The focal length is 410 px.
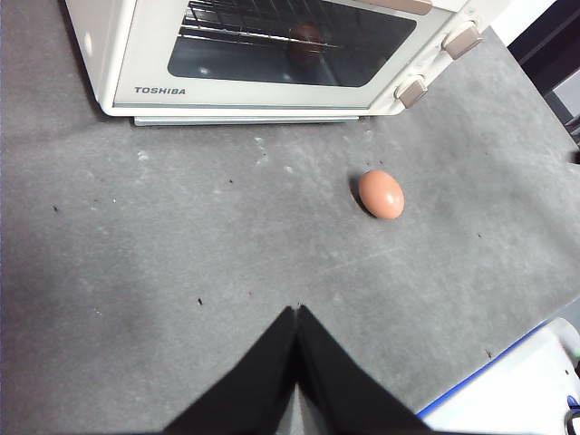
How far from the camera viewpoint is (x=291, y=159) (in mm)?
446

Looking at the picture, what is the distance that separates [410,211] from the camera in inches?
19.83

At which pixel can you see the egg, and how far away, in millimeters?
[381, 192], 450 millimeters

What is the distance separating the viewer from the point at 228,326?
1.058 ft

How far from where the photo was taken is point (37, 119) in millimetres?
327

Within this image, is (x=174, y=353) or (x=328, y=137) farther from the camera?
(x=328, y=137)

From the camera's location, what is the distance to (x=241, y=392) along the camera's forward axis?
3.03 inches

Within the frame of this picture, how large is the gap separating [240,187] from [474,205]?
1.168 ft

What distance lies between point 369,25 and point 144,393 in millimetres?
340

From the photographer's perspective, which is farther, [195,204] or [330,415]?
[195,204]

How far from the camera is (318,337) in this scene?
0.097 metres

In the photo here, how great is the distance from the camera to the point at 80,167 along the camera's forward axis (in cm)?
32.5

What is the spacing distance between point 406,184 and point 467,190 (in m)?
0.120

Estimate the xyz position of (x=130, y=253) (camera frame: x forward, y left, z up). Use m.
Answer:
(0.312, 0.125, -0.027)

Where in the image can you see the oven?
(273, 54)

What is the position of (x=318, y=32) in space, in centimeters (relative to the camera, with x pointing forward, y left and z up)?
(34.5, -1.8, 15.5)

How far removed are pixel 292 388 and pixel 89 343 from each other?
0.709 ft

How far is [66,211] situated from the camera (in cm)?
30.4

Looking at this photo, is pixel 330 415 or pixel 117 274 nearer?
pixel 330 415
